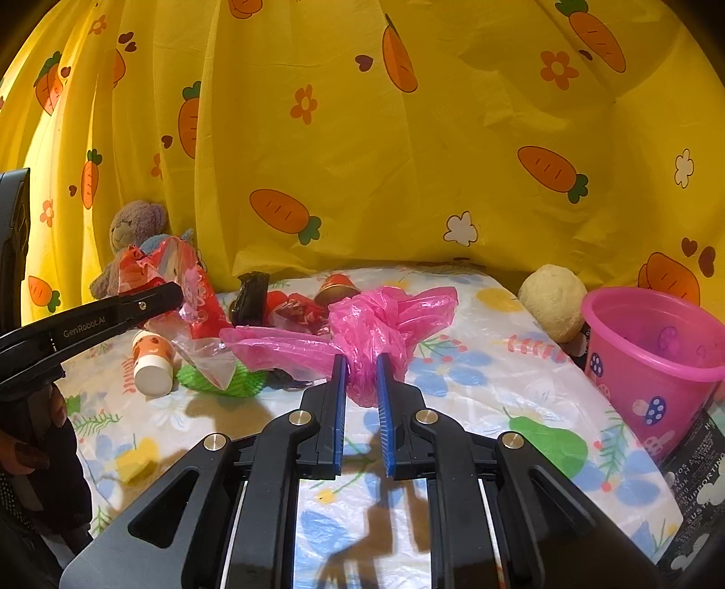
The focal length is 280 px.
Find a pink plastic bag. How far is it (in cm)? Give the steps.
Location: (371, 324)
Edge pixels: (335, 303), (363, 406)
Apparent size = √((363 - 335)² + (406 - 303)²) = 107 px
True size ≈ 5.7 cm
Depth = focal length · true size / apparent size = 280 · 5.7 / 107 = 14.9 cm
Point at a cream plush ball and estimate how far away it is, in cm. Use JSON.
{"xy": [552, 293], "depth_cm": 38.3}
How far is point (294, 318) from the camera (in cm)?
31.5
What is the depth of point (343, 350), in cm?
13.7
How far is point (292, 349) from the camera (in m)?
0.150
